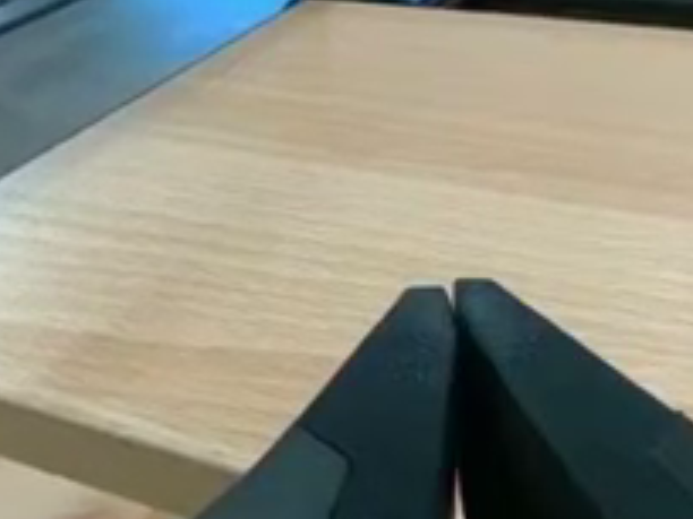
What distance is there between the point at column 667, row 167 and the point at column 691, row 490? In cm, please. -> about 17.4 centimeters
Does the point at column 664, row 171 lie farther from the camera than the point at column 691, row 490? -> yes
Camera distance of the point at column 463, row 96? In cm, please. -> about 26.5 centimeters
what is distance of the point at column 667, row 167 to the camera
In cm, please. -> about 23.1 centimeters
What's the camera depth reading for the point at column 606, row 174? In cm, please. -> about 22.8 centimeters
